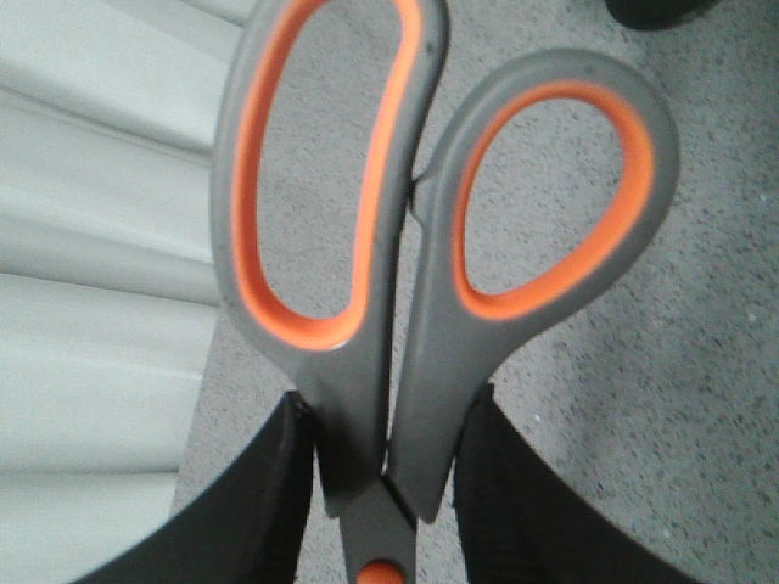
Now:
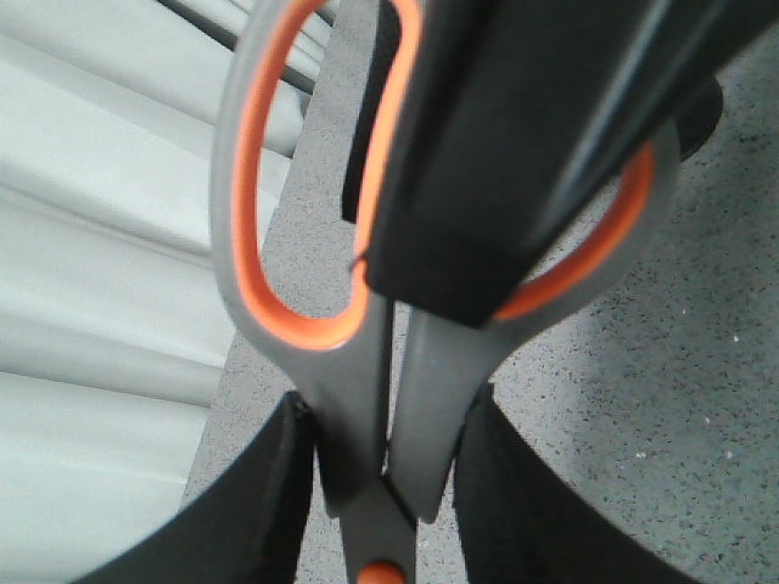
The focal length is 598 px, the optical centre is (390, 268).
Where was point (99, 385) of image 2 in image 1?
[104, 284]
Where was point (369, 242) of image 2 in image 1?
moved
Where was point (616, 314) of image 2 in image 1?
hidden
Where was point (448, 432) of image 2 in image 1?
moved
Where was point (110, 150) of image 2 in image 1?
[94, 36]
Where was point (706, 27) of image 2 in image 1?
moved
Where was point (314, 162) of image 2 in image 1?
[313, 50]
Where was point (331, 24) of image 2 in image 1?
out of view
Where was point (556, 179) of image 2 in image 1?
moved
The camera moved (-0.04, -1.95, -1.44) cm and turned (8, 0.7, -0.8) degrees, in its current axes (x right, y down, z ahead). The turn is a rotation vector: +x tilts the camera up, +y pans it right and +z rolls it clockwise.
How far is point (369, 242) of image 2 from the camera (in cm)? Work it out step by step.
Match in image 1: it moved, so can't triangulate
Depth ≈ 8.7 cm
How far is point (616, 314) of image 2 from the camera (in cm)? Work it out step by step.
Match in image 1: hidden, so can't triangulate
Depth ≈ 35.3 cm
